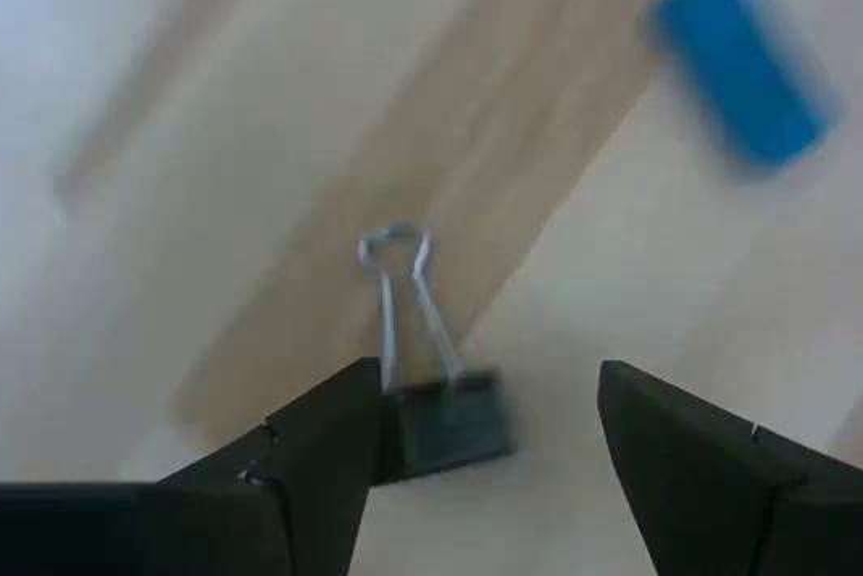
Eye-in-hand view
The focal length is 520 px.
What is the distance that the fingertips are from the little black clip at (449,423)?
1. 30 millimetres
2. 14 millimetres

2.

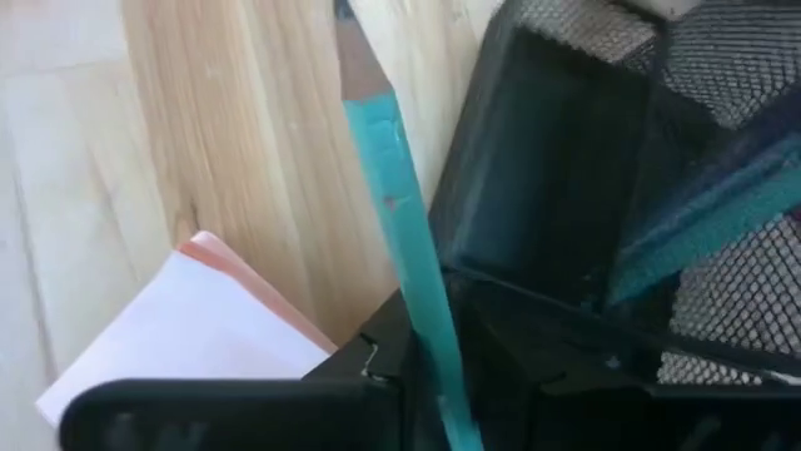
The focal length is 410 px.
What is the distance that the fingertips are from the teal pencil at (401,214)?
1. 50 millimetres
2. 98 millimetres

1.

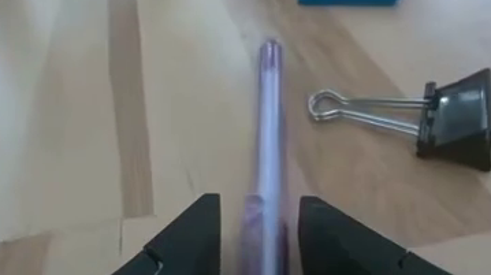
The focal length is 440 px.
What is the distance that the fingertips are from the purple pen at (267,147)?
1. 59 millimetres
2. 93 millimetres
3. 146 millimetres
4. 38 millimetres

4.

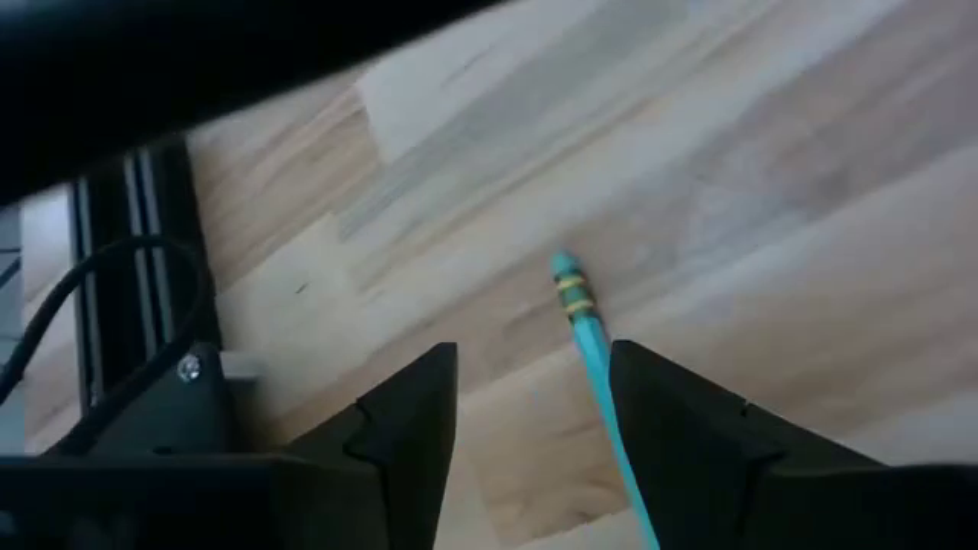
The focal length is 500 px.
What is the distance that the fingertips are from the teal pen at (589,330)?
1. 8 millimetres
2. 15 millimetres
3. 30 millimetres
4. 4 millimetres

3.

